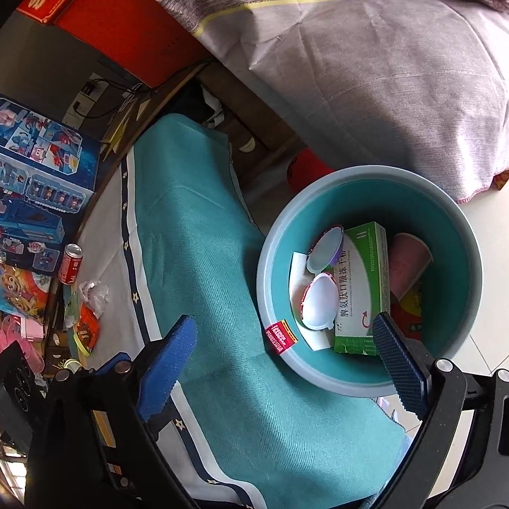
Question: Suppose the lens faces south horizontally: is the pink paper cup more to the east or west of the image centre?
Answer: west

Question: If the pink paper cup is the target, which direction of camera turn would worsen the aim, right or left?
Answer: left

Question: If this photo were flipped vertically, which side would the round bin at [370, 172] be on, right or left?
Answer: right

